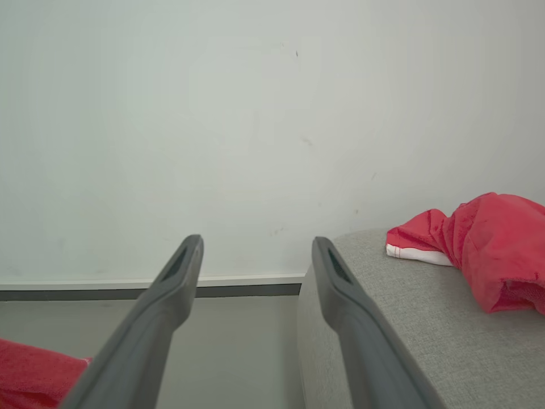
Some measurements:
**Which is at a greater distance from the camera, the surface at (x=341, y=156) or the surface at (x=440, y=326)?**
Looking at the surface at (x=341, y=156) and the surface at (x=440, y=326), the one further back is the surface at (x=341, y=156).

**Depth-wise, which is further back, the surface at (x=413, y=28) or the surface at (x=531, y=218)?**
For the surface at (x=413, y=28) versus the surface at (x=531, y=218), the deeper object is the surface at (x=413, y=28).

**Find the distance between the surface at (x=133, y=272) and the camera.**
Judging by eye, the surface at (x=133, y=272) is 74.0cm from the camera.

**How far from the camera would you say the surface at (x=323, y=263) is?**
Judging by eye, the surface at (x=323, y=263) is 9.2cm from the camera.

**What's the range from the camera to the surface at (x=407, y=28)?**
Looking through the camera, the surface at (x=407, y=28) is about 53.8cm away.

